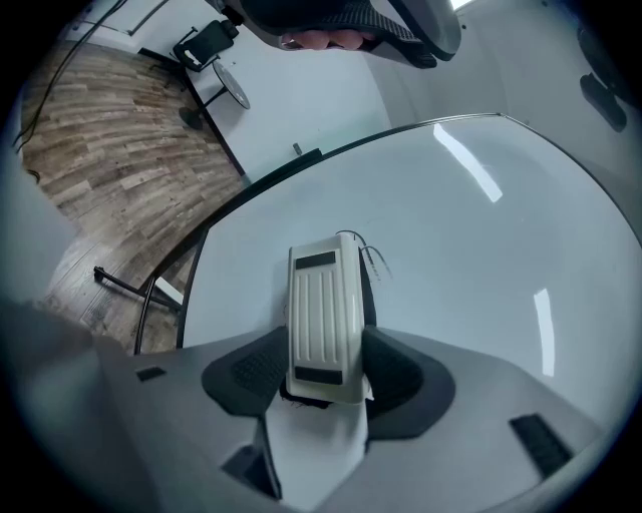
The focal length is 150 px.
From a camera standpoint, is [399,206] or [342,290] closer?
[342,290]

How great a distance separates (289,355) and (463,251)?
0.159 metres

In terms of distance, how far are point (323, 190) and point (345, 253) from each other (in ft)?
0.462

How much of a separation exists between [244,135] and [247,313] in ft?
8.492

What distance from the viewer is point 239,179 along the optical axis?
1957mm

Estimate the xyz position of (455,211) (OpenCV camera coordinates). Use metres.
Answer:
(0.132, -0.044, 0.121)

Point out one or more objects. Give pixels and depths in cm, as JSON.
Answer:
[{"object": "whiteboard", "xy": [462, 250], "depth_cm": 10.3}, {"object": "eraser", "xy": [325, 321], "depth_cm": 9.4}]

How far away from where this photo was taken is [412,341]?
102 millimetres

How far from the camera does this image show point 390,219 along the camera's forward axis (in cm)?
14.5

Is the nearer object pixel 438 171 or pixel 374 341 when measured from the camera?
pixel 374 341

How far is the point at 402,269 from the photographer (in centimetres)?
11.7

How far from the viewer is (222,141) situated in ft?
5.566

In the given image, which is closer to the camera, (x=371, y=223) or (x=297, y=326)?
(x=297, y=326)

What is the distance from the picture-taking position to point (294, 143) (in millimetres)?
1845

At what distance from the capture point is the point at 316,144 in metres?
1.898

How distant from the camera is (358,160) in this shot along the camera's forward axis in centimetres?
22.4

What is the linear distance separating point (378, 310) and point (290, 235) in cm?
13.1

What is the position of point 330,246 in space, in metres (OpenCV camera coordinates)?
(0.005, -0.006, 0.109)
